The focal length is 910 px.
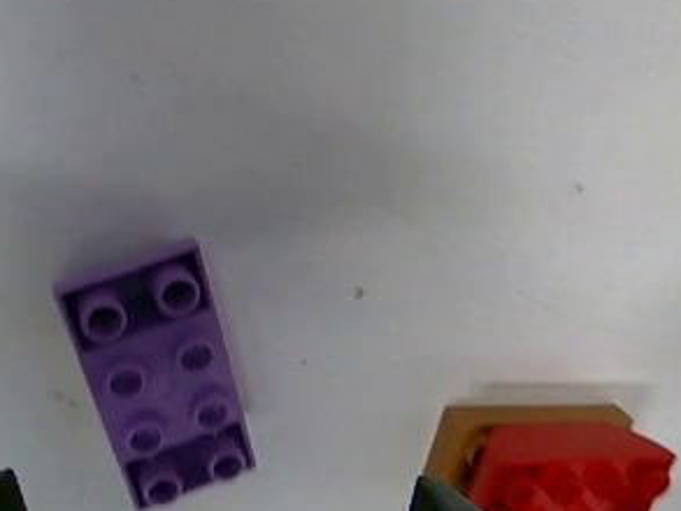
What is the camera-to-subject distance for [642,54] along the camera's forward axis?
0.777 feet

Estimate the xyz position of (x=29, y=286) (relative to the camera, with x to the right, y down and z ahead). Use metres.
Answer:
(-0.068, 0.007, 0.195)

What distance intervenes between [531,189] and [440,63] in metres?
0.045

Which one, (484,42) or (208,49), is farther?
(484,42)

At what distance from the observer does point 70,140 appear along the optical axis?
7.37 inches

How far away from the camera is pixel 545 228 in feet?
0.811

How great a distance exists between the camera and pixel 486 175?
0.763ft

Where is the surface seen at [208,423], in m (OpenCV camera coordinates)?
(-0.030, 0.038, 0.204)

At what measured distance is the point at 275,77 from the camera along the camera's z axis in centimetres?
20.0

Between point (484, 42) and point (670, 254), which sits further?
point (670, 254)

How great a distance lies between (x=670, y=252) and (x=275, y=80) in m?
0.133

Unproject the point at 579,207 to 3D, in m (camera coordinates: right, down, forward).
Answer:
(0.062, -0.012, 0.249)

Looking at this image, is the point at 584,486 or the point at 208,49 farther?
the point at 584,486

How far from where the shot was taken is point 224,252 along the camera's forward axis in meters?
0.212

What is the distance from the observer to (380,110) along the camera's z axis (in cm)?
21.4

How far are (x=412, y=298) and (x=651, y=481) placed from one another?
90mm

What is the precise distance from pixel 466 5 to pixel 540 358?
10.5 centimetres

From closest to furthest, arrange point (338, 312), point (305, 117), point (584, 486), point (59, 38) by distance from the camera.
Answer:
point (59, 38) → point (305, 117) → point (338, 312) → point (584, 486)

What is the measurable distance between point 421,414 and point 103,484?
91 millimetres

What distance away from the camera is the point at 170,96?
19.2 centimetres

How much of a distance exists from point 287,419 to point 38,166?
0.310 feet

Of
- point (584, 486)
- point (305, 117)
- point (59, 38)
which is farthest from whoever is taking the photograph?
point (584, 486)

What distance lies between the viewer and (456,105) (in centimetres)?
22.2
